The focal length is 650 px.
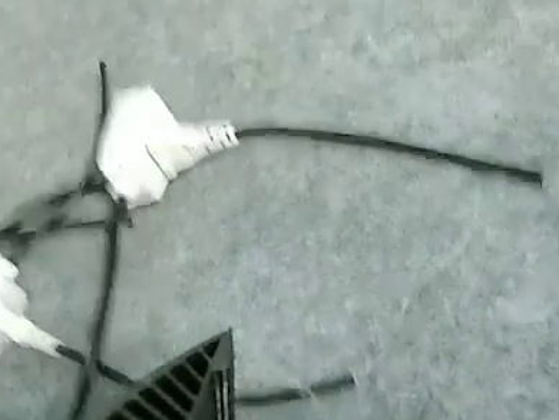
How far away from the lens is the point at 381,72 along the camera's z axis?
0.277 metres

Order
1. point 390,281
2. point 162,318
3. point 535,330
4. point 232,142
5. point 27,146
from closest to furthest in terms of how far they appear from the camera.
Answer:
1. point 535,330
2. point 390,281
3. point 162,318
4. point 232,142
5. point 27,146

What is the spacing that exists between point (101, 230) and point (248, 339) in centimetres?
9.1

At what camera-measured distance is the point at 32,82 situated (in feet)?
1.137

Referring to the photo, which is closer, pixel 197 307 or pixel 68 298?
pixel 197 307

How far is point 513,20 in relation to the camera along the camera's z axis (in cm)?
26.9

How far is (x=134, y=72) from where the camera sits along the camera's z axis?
0.326 meters

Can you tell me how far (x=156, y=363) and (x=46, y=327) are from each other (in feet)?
0.190

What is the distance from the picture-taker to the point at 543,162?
23.6 cm

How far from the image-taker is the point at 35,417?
253 millimetres

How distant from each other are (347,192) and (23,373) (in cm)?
15.3

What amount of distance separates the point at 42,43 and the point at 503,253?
26.8 cm

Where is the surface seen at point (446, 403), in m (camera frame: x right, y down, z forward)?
(0.054, 0.063, 0.208)

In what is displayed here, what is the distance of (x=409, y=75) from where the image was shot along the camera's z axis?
0.272 metres

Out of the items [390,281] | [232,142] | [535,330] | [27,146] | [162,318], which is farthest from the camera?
[27,146]

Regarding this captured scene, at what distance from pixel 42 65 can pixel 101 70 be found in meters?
0.041

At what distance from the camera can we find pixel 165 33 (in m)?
0.331

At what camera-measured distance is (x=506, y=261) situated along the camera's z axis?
0.733 ft

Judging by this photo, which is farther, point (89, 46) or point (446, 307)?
point (89, 46)

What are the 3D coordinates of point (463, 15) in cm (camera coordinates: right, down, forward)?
(7.6, -8.1, 27.8)

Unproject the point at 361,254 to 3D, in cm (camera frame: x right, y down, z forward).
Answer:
(3.1, 1.7, 24.1)

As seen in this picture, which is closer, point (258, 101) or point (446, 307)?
point (446, 307)

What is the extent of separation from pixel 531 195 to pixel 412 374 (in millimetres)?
76
